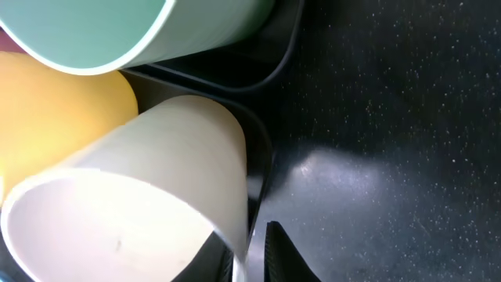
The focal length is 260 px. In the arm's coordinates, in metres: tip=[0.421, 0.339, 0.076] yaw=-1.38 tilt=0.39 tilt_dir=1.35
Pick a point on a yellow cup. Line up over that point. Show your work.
Yellow cup: at (61, 108)
Going straight down, the gripper lands at: (287, 171)
Offset right in the image: about -0.095 m
Offset up in the image: about 0.040 m
Image right, in the arm's axes = (cos(yaw), sin(yaw)) = (cos(-1.38), sin(-1.38)) = (0.190, -0.982)
Image up, in the arm's axes = (-sin(yaw), cos(yaw)) = (0.982, 0.190)
Move = offset right * image right + offset up * image up = -0.095 * (0.190, -0.982) + 0.040 * (0.982, 0.190) = (0.021, 0.101) m
Target = tip + move = (0.421, 0.339) + (0.021, 0.101) = (0.442, 0.440) m
Distance to move = sqrt(0.021^2 + 0.101^2) = 0.103 m
Lined up before the move (within 0.02 m)? 0.103 >= 0.02, so no
